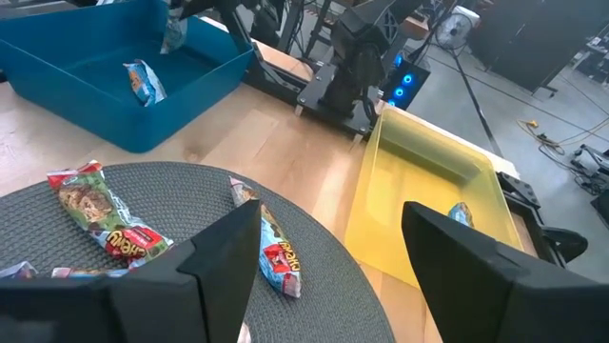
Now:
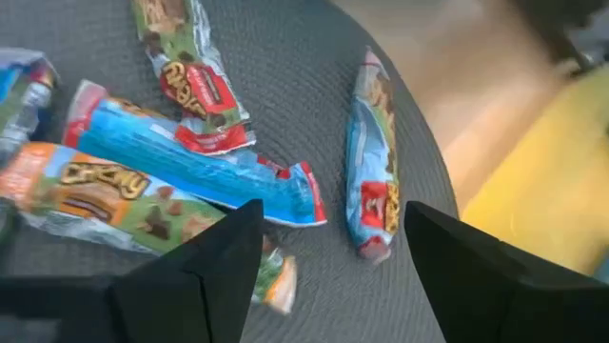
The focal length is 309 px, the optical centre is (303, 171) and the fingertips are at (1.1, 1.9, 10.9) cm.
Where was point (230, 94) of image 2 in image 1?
[156, 234]
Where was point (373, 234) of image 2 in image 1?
[284, 274]
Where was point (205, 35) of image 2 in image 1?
[126, 213]
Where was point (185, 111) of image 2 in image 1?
[129, 258]
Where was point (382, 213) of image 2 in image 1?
[285, 262]
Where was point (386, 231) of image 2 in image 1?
[293, 270]
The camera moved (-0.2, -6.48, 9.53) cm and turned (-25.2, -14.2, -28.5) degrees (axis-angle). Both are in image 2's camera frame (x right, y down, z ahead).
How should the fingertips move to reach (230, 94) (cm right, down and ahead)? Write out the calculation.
Match in image 1: (156, 234)
Lens distortion: small
With the camera's turn undone = (156, 234) rotated by (25.2, 14.2, 28.5) degrees = (256, 43)
Disparity in y = 43 - 94 = -51 px
Pixels from centre = 43 - 171 = -128 px
Depth = (focal length * move down - pixels from centre * move ahead) / disparity = (309 * (-6.48) - (-128) * 9.53) / (-51) = (-2002.32 - (-1219.84)) / (-51) = -782.48 / (-51) = 15.3 cm
Right of the camera = (x - centre x) * depth / focal length = (230 - 303) * 15.3 / 309 = -3.6 cm
Down from the camera = (y - centre y) * depth / focal length = (94 - 171) * 15.3 / 309 = -3.8 cm
From the fingertips = (right, down, depth) - fingertips = (-3.6, -3.8, 15.3) - (1.1, 1.9, 10.9) = (-4.7, -5.7, 4.4) cm
Between the fingers? no
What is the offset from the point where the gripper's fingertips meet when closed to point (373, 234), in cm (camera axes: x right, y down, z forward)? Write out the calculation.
Match in image 1: (284, 274)
Lens distortion: small
With the camera's turn undone = (284, 274) rotated by (25.2, 14.2, 28.5) degrees = (346, 137)
Disparity in y = 137 - 234 = -97 px
Pixels from centre = 137 - 171 = -34 px
Depth = (focal length * move down - pixels from centre * move ahead) / disparity = (309 * (-6.48) - (-34) * 9.53) / (-97) = (-2002.32 - (-324.02)) / (-97) = -1678.3 / (-97) = 17.3 cm
Right of the camera = (x - centre x) * depth / focal length = (373 - 303) * 17.3 / 309 = 3.9 cm
Down from the camera = (y - centre y) * depth / focal length = (234 - 171) * 17.3 / 309 = 3.5 cm
From the fingertips = (right, down, depth) - fingertips = (3.9, 3.5, 17.3) - (1.1, 1.9, 10.9) = (2.8, 1.6, 6.4) cm
Between the fingers? no
